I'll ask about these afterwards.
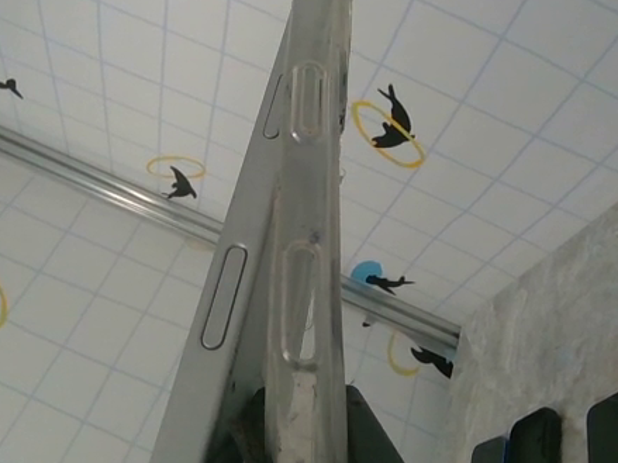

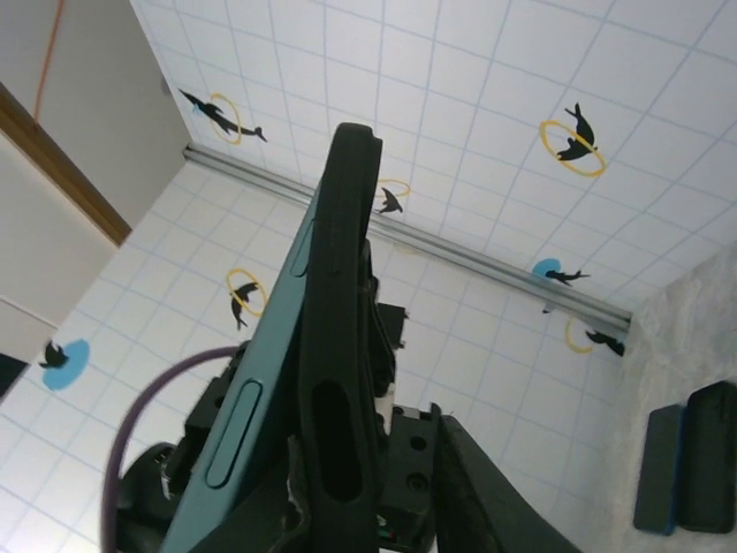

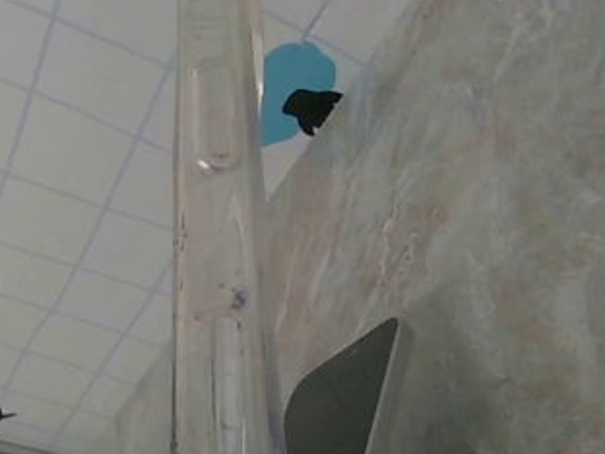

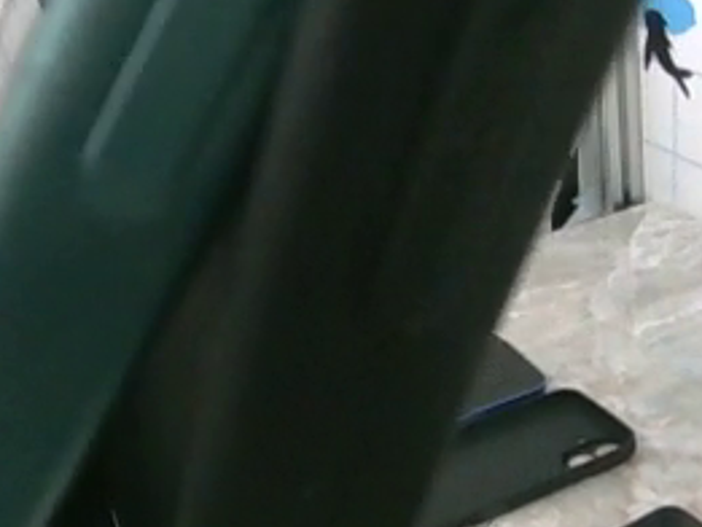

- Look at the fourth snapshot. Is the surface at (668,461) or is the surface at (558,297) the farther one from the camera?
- The surface at (558,297)
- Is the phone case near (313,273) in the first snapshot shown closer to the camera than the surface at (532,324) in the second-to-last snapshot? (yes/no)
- Yes
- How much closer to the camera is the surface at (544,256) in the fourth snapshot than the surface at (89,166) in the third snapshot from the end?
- 113.7cm
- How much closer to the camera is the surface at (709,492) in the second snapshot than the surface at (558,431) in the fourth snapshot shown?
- 19.2cm
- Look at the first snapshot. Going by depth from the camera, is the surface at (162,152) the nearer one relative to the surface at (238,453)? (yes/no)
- No
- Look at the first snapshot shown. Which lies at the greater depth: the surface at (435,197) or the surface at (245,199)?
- The surface at (435,197)
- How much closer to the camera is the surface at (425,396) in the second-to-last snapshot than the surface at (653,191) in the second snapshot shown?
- 25.5cm
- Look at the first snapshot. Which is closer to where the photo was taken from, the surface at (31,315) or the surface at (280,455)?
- The surface at (280,455)
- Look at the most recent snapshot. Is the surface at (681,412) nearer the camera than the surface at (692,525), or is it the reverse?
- The surface at (692,525)
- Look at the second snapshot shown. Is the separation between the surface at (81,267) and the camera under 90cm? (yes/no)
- No
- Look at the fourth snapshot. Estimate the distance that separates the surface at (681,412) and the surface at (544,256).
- 22.0cm
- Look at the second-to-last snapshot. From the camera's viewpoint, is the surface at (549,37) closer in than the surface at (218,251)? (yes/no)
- No
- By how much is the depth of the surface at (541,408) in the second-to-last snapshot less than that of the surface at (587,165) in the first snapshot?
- 29.3cm
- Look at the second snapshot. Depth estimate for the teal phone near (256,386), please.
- 9.3cm
